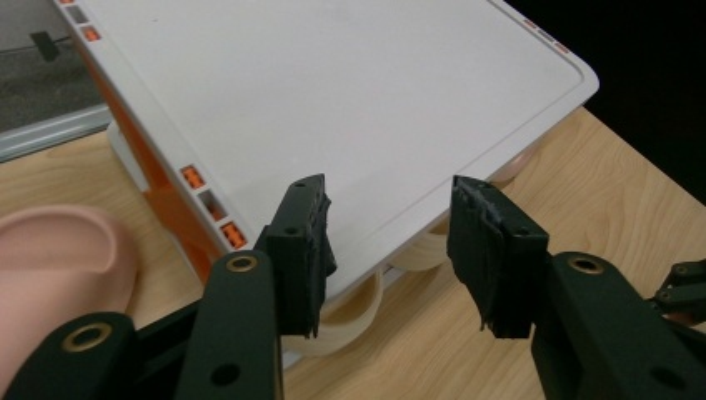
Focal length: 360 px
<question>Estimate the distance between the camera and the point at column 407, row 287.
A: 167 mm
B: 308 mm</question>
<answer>B</answer>
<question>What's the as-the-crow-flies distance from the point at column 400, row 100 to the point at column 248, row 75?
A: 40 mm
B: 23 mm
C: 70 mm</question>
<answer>C</answer>
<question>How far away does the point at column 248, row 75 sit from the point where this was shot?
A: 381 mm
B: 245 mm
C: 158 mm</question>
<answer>C</answer>
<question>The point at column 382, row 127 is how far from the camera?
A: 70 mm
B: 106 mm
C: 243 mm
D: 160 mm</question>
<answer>D</answer>
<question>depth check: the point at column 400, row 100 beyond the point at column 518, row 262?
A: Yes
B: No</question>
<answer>A</answer>
